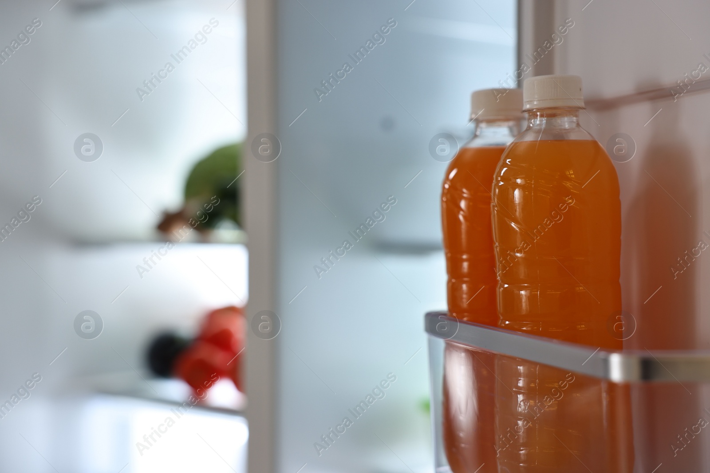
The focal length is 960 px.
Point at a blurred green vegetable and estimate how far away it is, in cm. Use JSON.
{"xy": [216, 185], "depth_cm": 127.2}
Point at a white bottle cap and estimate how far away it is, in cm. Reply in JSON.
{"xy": [552, 92], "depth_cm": 64.5}
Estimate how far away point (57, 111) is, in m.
1.229
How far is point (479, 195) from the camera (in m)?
0.722
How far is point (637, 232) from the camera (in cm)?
69.5
